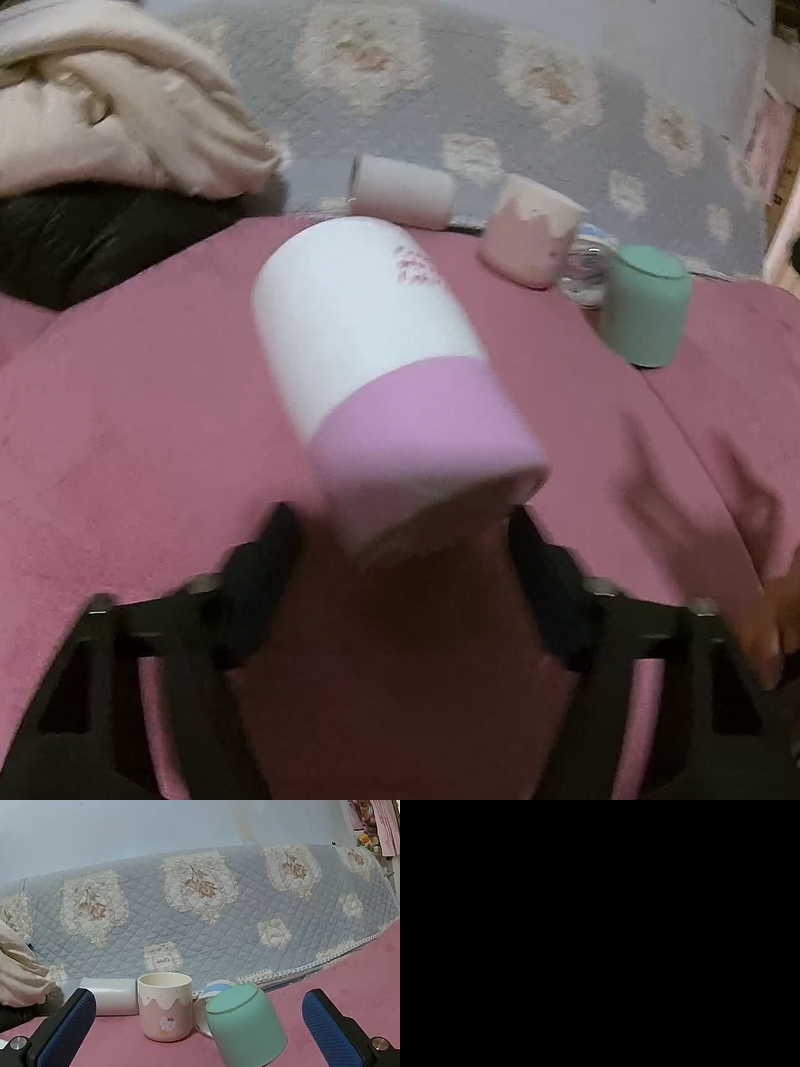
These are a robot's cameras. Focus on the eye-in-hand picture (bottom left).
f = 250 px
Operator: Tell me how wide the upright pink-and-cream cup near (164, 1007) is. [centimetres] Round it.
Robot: approx. 8 centimetres
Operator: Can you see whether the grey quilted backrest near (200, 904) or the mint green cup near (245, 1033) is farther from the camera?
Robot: the grey quilted backrest
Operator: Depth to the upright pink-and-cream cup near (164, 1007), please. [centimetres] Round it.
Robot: approx. 33 centimetres
